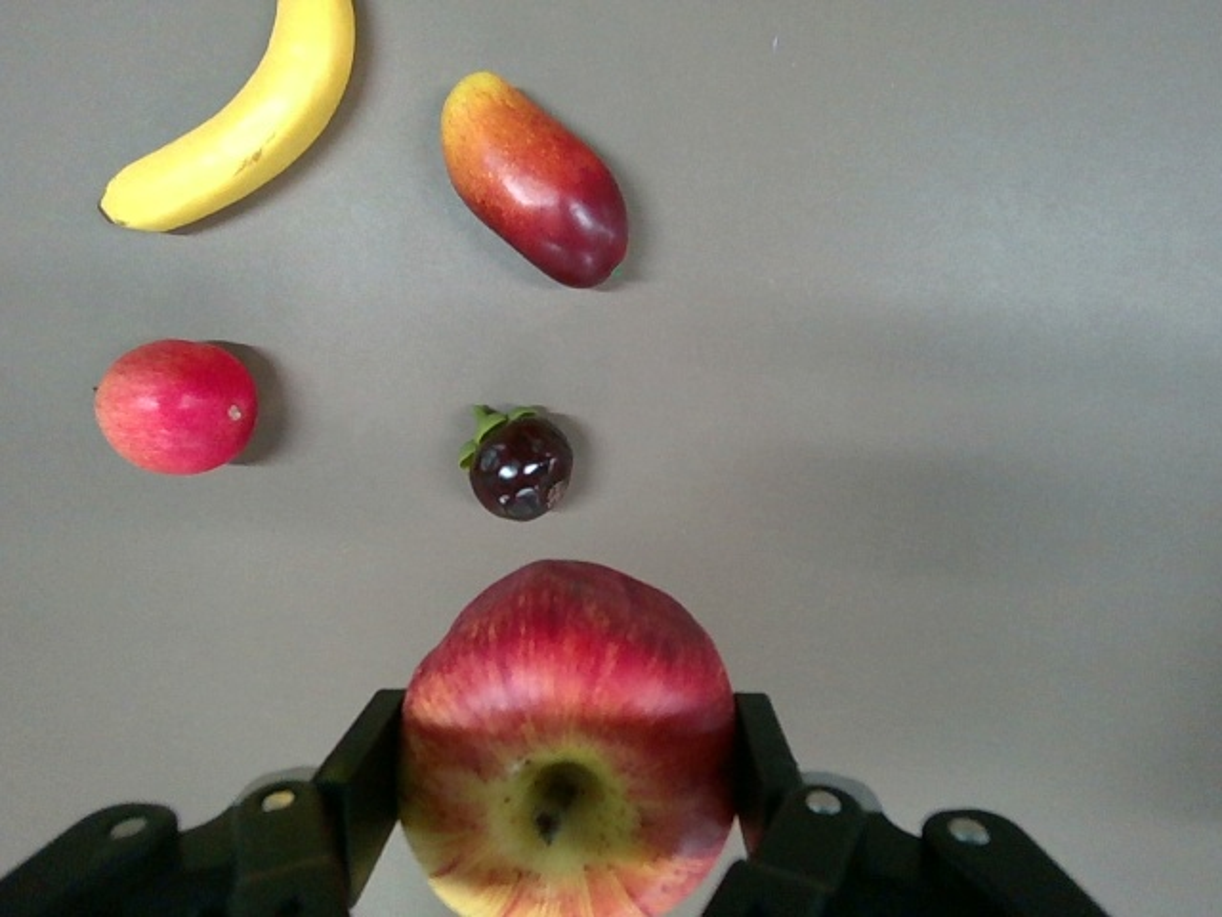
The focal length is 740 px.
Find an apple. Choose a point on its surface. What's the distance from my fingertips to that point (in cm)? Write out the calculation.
Where the fingertips would meet: at (570, 746), depth ≈ 16.4 cm
Apple: at (566, 753), depth ≈ 12.8 cm
Ahead = object depth - fingertip depth = 12.8 - 16.4 = -3.6 cm
Right of the fingertips ≈ 0.1 cm
Down from the fingertips ≈ -1.3 cm
Total distance = sqrt(ahead^2 + right^2 + down^2) = sqrt((-3.6)^2 + 0.1^2 + (-1.3)^2) = 3.8 cm
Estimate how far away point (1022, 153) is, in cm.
40.0
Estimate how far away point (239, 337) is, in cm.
44.7
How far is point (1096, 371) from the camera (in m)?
0.43
